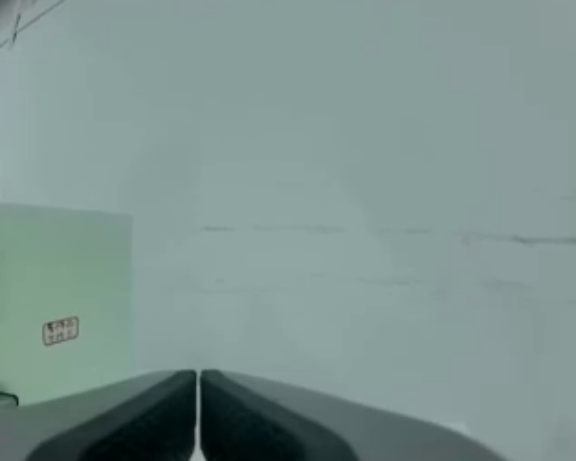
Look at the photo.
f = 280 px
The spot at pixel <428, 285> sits 0.62 m from the camera.
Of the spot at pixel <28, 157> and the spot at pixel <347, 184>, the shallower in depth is the spot at pixel <347, 184>.
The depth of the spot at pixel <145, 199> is 0.70 m.
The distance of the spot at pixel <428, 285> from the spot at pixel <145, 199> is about 0.74 m.
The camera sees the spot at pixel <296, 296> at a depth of 0.65 m.
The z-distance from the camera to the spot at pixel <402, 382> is 0.62 m.
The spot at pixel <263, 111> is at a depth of 0.67 m.
